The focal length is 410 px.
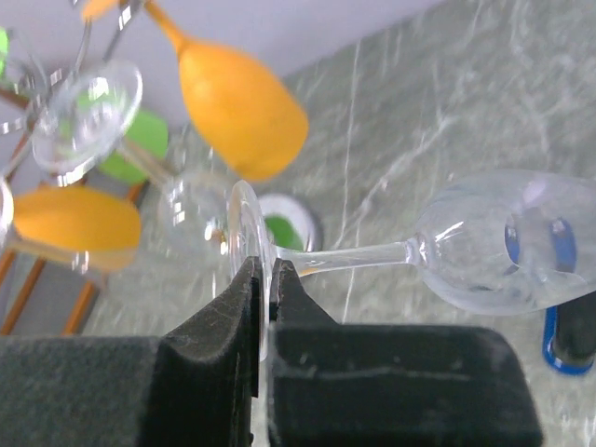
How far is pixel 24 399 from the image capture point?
31mm

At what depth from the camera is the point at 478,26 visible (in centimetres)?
52.6

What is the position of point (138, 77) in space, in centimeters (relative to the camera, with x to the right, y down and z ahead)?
(-8.1, -7.4, 20.1)

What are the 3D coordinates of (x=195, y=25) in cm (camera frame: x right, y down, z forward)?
(-14.7, -28.2, 56.7)

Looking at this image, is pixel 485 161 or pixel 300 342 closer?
pixel 300 342

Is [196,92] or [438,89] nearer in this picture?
[196,92]

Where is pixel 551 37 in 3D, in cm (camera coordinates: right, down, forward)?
(29.7, -21.8, 47.5)

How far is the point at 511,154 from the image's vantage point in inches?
17.53

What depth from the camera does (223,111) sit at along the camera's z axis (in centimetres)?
28.9

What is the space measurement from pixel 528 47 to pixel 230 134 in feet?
1.313

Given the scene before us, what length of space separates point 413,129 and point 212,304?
0.464 metres

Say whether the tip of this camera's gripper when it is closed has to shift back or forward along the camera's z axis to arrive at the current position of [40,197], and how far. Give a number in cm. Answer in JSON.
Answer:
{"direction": "forward", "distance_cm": 19.1}

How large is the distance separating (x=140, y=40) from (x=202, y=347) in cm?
62.4

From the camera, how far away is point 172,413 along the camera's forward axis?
0.130 feet

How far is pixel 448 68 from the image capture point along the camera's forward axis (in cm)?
52.2

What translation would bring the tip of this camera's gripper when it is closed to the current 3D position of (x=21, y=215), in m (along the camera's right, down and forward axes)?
(-0.226, -0.025, 0.186)

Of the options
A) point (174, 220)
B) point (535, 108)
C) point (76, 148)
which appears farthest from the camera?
point (535, 108)

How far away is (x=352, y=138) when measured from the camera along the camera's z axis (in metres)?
0.549

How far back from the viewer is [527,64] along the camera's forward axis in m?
0.476

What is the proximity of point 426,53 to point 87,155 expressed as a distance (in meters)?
0.488

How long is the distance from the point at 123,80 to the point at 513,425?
0.224m

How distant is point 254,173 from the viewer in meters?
0.322

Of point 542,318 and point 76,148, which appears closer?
point 76,148

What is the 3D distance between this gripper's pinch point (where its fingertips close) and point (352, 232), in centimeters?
35.5

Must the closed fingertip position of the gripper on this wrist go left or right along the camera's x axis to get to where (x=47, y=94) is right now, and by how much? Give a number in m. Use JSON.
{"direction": "left", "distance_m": 0.165}

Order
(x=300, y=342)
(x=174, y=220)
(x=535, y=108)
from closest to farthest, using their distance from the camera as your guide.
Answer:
1. (x=300, y=342)
2. (x=174, y=220)
3. (x=535, y=108)

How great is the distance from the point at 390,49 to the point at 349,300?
361mm
